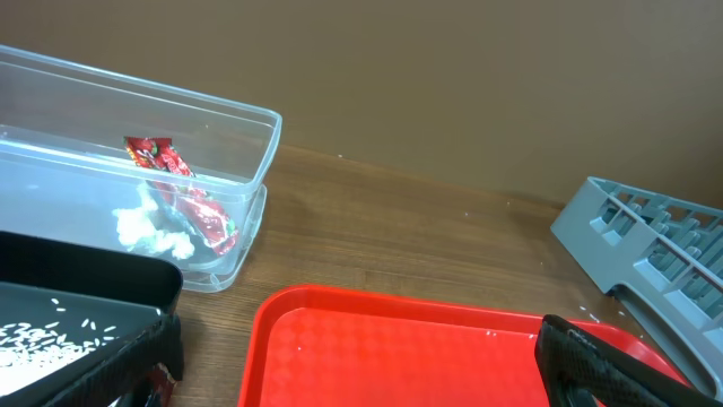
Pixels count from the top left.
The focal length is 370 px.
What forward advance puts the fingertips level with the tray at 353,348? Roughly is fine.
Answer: I'd say 0.14 m.
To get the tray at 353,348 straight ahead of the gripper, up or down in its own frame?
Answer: It's down in the gripper's frame.
